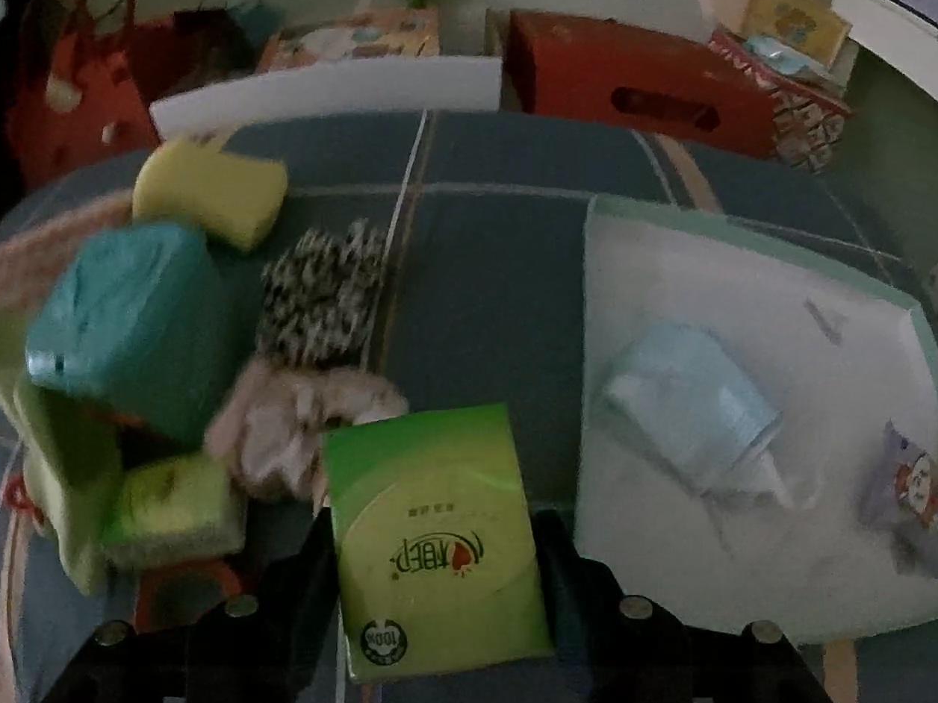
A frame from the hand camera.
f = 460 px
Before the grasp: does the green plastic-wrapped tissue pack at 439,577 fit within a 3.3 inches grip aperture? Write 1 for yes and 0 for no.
1
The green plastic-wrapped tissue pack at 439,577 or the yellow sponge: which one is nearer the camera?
The green plastic-wrapped tissue pack.
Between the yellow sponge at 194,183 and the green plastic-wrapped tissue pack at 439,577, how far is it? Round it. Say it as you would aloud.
Ten inches.
